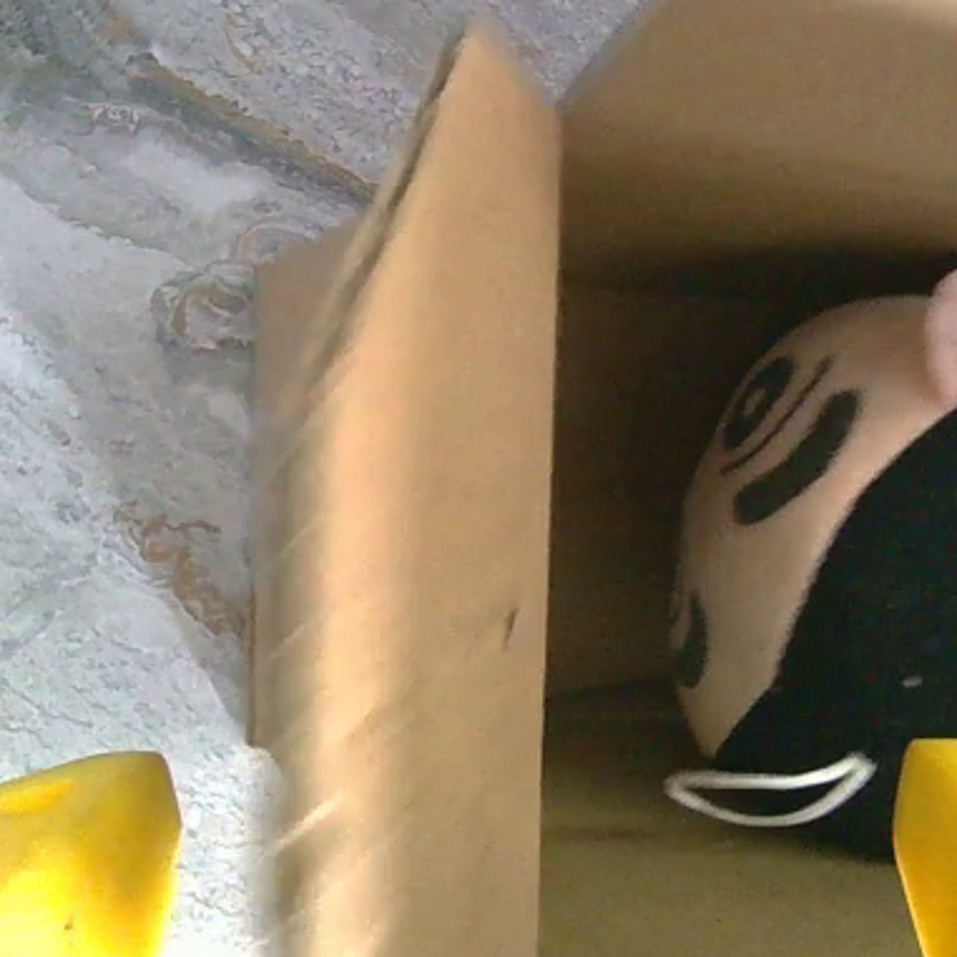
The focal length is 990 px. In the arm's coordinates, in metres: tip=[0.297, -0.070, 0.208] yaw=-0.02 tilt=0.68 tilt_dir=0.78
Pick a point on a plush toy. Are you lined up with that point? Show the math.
Plush toy: pixel (832, 553)
Going straight down, the gripper lands at: (180, 574)
Offset right in the image ~ 0.087 m
Offset up in the image ~ 0.014 m
Image right, in the arm's axes = (cos(yaw), sin(yaw)) = (cos(-0.02), sin(-0.02)) = (1.000, -0.020)
Image up, in the arm's axes = (-sin(yaw), cos(yaw)) = (0.020, 1.000)
Move = offset right * image right + offset up * image up = 0.087 * (1.000, -0.020) + 0.014 * (0.020, 1.000) = (0.087, 0.012) m
Target = tip + move = (0.297, -0.070) + (0.087, 0.012) = (0.384, -0.058) m
Distance to move = sqrt(0.087**2 + 0.012**2) = 0.088 m
Lined up (within 0.02 m)? 0.088 >= 0.02, so no
